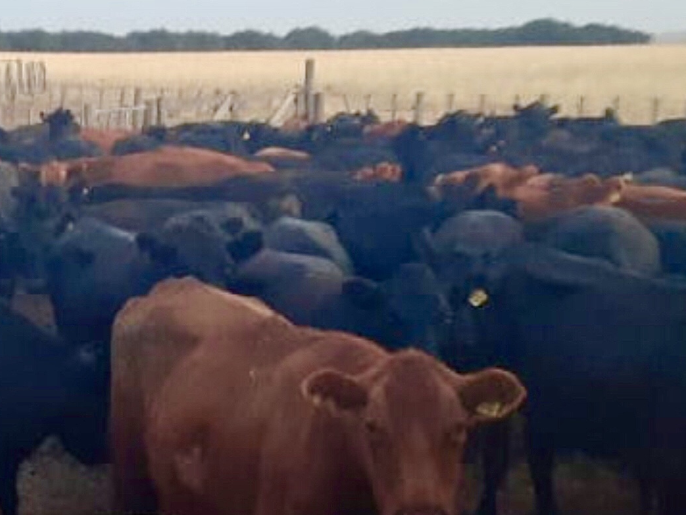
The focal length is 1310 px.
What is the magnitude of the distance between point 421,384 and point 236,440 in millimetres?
1017

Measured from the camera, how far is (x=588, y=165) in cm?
1674

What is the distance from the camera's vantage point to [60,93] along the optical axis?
132 ft

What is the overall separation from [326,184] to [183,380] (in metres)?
8.31

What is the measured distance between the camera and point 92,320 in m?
9.00

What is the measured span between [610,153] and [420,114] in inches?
637

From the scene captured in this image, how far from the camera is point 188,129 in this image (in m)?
22.5

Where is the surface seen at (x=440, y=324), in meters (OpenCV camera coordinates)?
(0.55, 0.38, 7.39)

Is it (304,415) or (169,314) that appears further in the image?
(169,314)

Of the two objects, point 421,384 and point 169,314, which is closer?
point 421,384

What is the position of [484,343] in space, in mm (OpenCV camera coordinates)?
(815, 495, 7545)

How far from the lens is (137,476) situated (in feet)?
20.3

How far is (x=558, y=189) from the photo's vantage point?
41.4 ft

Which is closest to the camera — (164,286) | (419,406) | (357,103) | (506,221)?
(419,406)

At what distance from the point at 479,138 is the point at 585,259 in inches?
507

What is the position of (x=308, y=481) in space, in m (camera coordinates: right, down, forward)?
(-0.12, 0.77, 4.53)

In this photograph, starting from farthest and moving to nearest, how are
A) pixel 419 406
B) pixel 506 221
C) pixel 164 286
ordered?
pixel 506 221, pixel 164 286, pixel 419 406

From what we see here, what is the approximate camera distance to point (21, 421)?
635 cm

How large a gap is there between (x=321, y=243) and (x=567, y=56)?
5303 cm

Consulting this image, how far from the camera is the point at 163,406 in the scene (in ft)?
18.8

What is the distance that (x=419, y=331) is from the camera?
286 inches

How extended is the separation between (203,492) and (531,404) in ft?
8.20

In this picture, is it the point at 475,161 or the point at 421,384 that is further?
the point at 475,161
